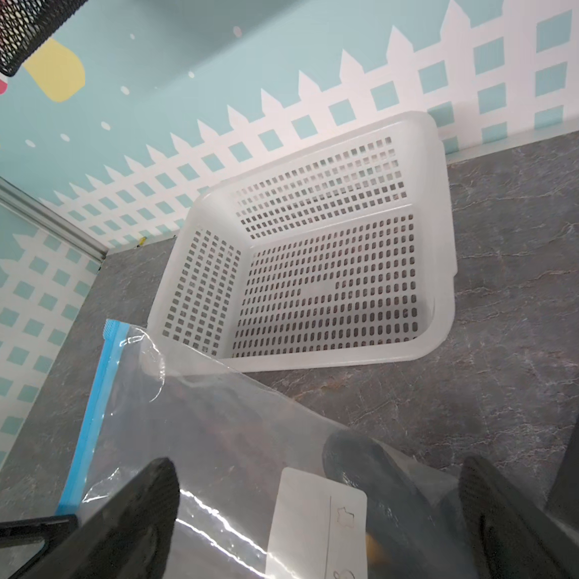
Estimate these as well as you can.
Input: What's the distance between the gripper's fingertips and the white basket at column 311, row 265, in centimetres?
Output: I'd put it at 38.4 cm.
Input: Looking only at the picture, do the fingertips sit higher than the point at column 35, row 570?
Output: Yes.
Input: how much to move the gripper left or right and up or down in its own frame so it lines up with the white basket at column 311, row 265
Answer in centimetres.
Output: Go 0.5 cm to the left and 9.7 cm down.
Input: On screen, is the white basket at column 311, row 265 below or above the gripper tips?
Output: In the picture, the white basket at column 311, row 265 is above the gripper tips.
